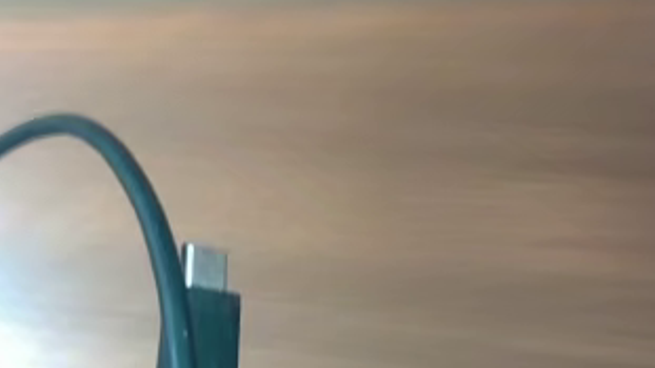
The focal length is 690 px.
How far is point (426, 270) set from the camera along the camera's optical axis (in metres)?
0.373

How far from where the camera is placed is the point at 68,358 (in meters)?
0.350

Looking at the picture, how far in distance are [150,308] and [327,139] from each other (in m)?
0.143

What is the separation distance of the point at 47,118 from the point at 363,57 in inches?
8.02

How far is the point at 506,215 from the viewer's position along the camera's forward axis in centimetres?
38.8

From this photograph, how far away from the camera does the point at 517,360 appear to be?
0.350 meters

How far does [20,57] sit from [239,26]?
15.6cm

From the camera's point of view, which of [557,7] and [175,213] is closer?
[175,213]

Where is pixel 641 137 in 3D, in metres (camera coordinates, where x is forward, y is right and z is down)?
(0.410, 0.166, -0.024)

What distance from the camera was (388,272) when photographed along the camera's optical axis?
0.373 meters

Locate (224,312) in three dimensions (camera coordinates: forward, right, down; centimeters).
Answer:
(9.0, -1.4, 1.7)

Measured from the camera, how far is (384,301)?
36.5 cm

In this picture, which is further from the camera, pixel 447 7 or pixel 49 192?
pixel 447 7

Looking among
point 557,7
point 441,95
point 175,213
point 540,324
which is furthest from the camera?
point 557,7

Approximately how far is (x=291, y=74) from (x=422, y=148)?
95 millimetres

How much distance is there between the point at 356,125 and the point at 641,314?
17.6 centimetres

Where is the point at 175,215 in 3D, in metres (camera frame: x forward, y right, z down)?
(0.391, -0.089, 0.018)

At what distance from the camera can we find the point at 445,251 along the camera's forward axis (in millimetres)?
379

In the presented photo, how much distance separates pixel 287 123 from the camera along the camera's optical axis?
42.1 cm

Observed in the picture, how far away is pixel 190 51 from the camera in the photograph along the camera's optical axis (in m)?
0.451

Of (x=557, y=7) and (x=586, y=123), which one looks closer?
(x=586, y=123)

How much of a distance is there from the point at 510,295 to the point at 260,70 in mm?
201

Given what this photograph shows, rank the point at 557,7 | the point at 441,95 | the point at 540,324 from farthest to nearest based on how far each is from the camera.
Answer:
the point at 557,7 → the point at 441,95 → the point at 540,324
